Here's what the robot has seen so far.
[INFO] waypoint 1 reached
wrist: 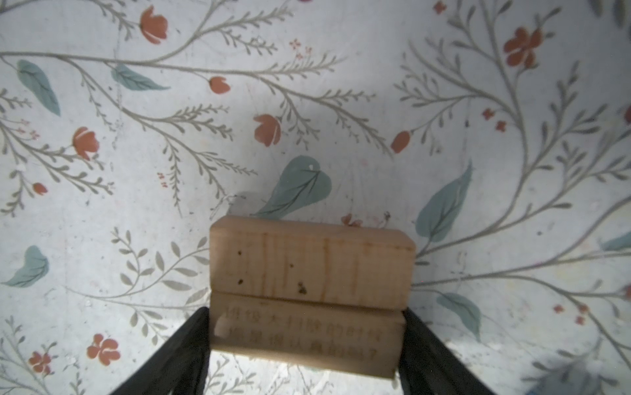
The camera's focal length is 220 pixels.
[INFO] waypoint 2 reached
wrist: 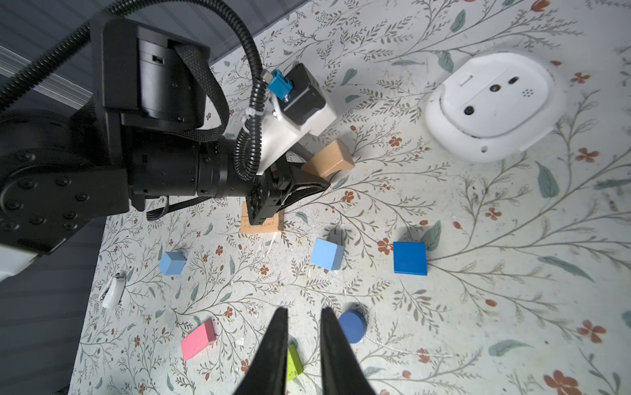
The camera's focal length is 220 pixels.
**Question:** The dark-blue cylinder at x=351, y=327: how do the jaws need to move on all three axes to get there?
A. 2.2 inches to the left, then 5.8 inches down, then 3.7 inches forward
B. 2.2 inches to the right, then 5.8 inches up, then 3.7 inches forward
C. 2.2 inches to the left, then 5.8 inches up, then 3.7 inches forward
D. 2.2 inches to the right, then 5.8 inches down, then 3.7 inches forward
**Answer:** D.

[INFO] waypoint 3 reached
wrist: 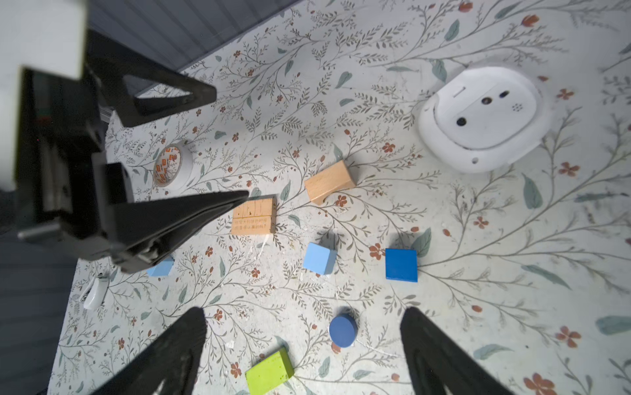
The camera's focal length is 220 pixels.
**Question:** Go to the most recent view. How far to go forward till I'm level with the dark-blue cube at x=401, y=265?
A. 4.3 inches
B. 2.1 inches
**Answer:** A.

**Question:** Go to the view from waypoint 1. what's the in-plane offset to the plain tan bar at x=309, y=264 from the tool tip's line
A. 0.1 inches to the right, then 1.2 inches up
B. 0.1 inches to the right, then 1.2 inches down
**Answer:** A.

